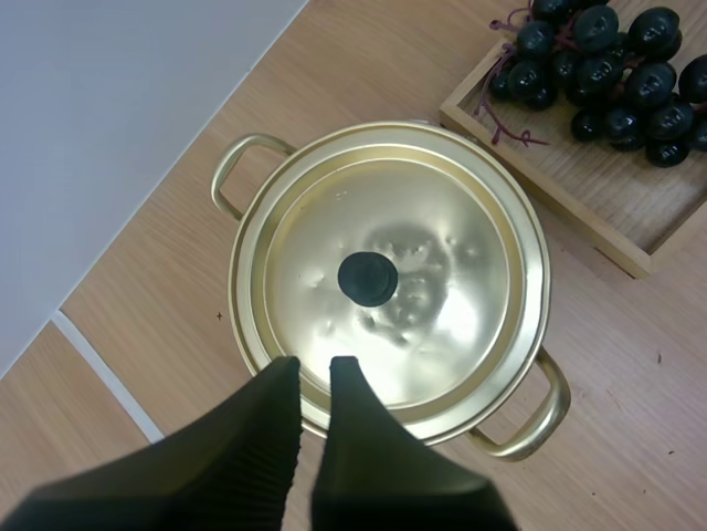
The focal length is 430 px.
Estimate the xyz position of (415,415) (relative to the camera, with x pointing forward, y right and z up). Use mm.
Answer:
(216, 27, -76)

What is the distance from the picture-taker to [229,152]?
231mm

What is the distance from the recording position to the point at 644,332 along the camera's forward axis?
0.26 meters

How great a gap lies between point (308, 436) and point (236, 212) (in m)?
0.16

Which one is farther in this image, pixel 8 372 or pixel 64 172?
pixel 8 372

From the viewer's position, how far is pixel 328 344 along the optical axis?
0.23 metres

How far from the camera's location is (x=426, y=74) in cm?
30.5

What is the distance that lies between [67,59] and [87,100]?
28 millimetres

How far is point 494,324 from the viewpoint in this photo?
0.21m

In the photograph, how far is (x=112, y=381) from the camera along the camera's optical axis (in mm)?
344

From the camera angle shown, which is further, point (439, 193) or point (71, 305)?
point (71, 305)

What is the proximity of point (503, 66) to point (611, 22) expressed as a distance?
2.43 inches

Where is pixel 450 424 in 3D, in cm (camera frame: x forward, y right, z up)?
(20.8, 4.3, -7.8)

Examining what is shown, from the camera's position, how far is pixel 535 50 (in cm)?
24.2

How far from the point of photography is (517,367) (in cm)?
20.1

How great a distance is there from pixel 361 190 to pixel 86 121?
0.18 m

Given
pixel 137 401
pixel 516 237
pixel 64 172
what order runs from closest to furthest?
1. pixel 516 237
2. pixel 64 172
3. pixel 137 401

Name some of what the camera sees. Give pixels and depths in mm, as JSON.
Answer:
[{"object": "lid", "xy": [442, 254], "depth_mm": 218}]
